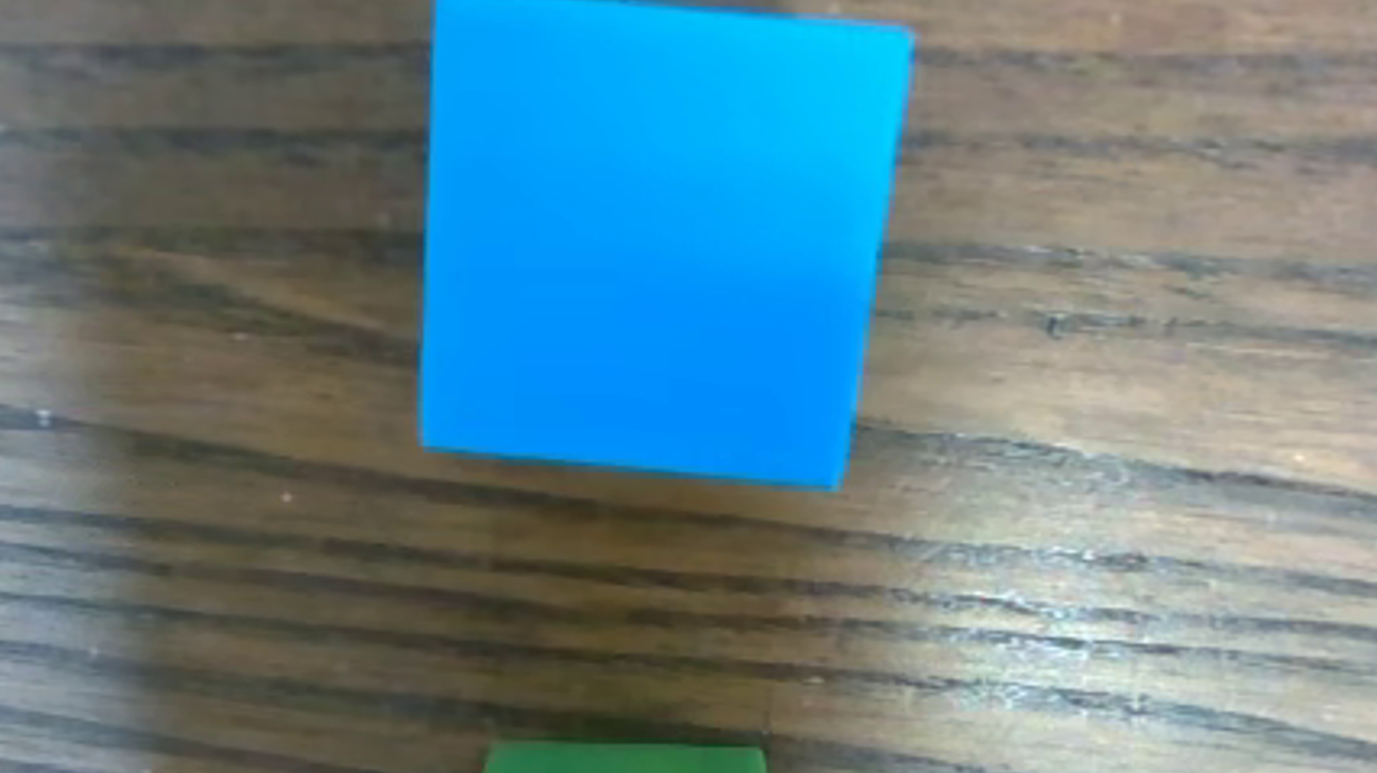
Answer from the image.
The blue cube width? In centimetres, please. Return JSON. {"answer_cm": 2.6}
What depth does the camera see the blue cube at? In centimetres, please. Return JSON. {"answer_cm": 5.9}
